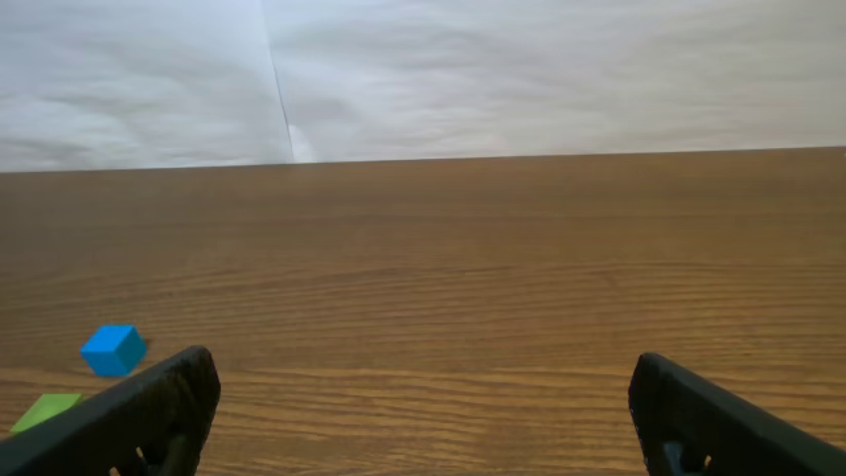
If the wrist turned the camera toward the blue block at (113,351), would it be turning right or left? left
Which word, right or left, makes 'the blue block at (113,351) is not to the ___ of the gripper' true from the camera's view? right
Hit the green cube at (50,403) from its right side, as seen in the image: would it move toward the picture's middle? no
